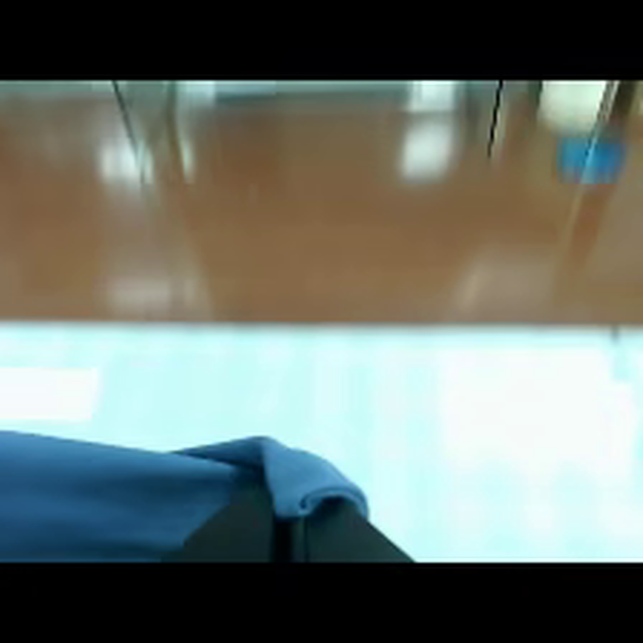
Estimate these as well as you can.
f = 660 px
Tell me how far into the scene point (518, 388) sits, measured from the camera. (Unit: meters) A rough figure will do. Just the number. 0.78
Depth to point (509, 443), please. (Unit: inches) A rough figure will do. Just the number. 29
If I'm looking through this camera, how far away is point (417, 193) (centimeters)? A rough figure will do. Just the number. 100
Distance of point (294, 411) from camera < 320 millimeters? No.
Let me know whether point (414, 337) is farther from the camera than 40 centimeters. Yes.
